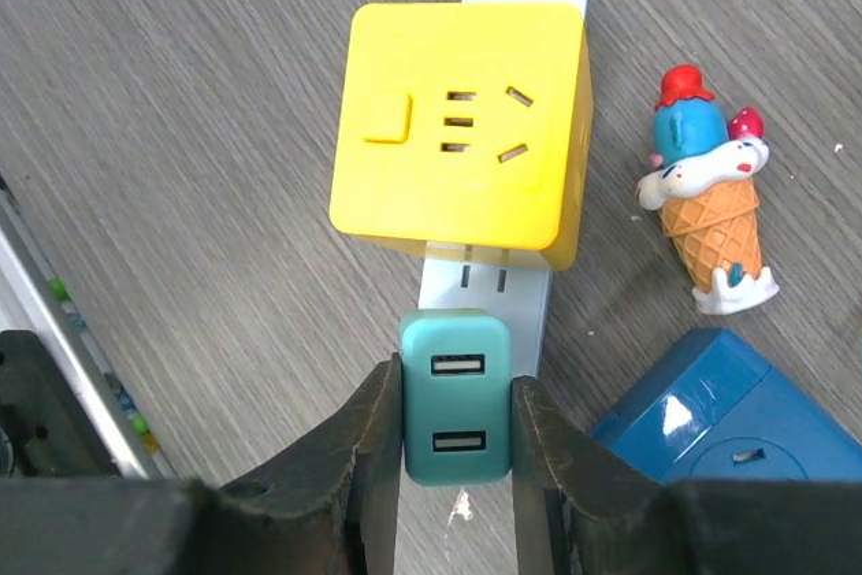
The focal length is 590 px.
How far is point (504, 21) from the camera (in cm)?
14.1
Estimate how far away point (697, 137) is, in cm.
18.1
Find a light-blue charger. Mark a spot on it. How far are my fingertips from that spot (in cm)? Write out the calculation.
Where the fingertips would meet: at (460, 384), depth ≈ 14.9 cm
Light-blue charger: at (454, 338), depth ≈ 13.6 cm
Ahead = object depth - fingertip depth = 13.6 - 14.9 = -1.3 cm
Right of the fingertips ≈ -0.1 cm
Down from the fingertips ≈ -1.2 cm
Distance = √(ahead² + right² + down²) = √((-1.3)² + (-0.1)² + (-1.2)²) = 1.8 cm
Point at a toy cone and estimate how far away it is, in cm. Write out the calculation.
Location: (709, 219)
Edge pixels: (704, 192), (728, 274)
Apparent size = √((728 - 704)² + (274 - 192)²) = 85 px
Physical size ≈ 2.7 cm
Depth = focal length × physical size / apparent size = 590 × 2.7 / 85 = 18.7 cm
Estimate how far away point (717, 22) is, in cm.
21.4
